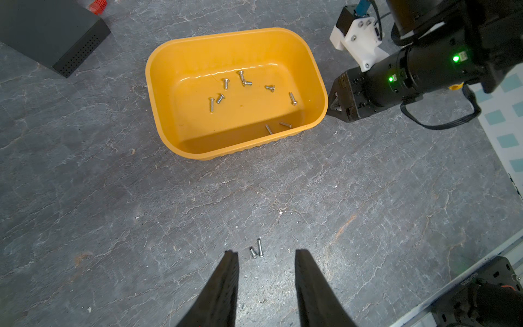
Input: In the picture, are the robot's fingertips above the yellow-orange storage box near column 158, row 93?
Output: no
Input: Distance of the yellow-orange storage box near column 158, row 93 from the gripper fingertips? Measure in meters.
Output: 0.251
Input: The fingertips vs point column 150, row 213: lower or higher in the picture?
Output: lower
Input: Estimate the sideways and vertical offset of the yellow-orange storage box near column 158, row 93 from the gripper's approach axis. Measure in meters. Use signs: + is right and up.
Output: (-0.143, 0.050)
